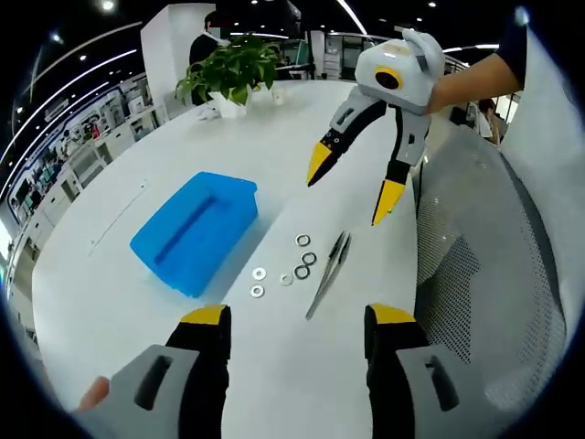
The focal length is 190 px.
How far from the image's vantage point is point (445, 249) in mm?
211

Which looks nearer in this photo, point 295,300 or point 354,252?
point 295,300

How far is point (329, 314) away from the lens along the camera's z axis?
0.180 metres

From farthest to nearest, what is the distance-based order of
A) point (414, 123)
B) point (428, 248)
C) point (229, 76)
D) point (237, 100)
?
1. point (237, 100)
2. point (229, 76)
3. point (428, 248)
4. point (414, 123)

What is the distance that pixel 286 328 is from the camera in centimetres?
17.1

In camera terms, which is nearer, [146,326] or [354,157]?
[146,326]

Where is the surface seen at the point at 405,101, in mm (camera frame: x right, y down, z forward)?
(105, -112, 135)

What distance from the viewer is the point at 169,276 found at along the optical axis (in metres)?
0.209

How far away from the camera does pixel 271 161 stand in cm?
38.6

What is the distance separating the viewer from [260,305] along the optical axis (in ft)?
0.623

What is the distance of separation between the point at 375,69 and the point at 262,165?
0.292 metres

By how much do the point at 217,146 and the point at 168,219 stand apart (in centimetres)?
29.7

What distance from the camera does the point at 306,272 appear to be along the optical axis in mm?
215

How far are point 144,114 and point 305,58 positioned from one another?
2.243 metres

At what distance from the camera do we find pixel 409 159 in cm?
15.4

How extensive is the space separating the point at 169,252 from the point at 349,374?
27.5 centimetres

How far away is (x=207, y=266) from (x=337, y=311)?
0.152 meters

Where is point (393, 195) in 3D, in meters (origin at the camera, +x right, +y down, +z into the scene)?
(0.093, -0.023, 0.164)

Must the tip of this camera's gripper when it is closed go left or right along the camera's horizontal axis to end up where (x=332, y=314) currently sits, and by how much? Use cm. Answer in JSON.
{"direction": "right", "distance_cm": 3.5}

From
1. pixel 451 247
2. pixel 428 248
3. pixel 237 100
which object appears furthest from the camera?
pixel 237 100

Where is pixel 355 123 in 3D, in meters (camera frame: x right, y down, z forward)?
(0.064, -0.102, 0.180)

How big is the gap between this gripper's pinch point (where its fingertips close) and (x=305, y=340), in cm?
7.6

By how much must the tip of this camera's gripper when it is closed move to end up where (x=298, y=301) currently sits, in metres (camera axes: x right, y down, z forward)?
(0.000, 0.028, 0.076)

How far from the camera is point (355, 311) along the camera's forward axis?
17.9 centimetres

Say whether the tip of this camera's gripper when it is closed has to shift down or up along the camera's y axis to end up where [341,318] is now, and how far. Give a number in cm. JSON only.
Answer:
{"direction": "down", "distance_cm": 4.3}

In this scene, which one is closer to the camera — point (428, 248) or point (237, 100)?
point (428, 248)

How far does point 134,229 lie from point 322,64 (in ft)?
22.148
